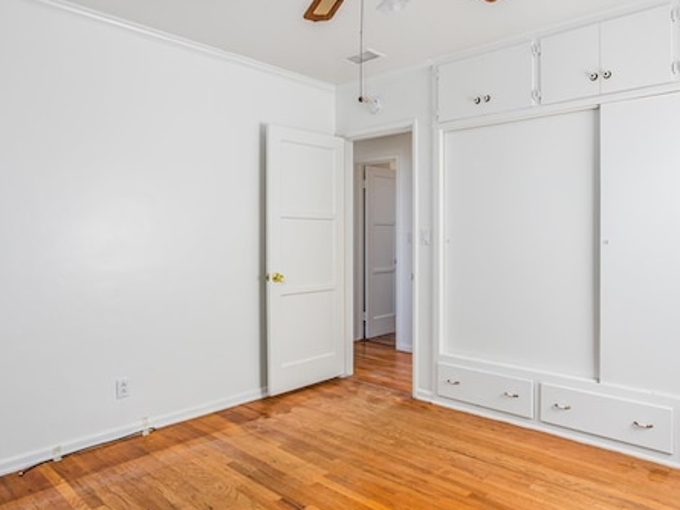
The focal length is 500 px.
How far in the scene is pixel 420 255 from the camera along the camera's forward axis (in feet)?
12.4

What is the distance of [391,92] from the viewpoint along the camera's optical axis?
3925mm

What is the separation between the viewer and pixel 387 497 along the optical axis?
7.78 ft

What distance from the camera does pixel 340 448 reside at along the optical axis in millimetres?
2944

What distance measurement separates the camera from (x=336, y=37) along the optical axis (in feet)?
10.8

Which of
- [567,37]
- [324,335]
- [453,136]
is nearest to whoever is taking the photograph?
[567,37]

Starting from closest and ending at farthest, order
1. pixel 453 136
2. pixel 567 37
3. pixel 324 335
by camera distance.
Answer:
pixel 567 37
pixel 453 136
pixel 324 335

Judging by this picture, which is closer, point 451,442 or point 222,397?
point 451,442

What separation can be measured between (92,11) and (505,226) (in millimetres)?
2823

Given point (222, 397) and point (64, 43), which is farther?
point (222, 397)

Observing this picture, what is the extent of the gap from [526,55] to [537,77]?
0.17 meters

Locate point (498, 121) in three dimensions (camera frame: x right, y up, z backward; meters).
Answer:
(1.08, 0.90, -3.26)

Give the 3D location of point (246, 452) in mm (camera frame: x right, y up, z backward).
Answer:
(-529, -1147, -2947)

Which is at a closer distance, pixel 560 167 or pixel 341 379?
pixel 560 167

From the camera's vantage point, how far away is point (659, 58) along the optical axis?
2.55 m

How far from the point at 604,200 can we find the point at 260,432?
2552 millimetres

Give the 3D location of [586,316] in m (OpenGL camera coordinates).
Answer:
(1.51, -0.38, -2.92)

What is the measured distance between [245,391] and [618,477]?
2.57 m

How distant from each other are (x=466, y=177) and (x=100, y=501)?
2.86 metres

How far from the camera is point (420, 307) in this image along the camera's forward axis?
12.4 ft

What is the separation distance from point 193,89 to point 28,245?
4.72 feet

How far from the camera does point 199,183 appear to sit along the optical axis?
357 centimetres

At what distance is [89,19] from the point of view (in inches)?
120
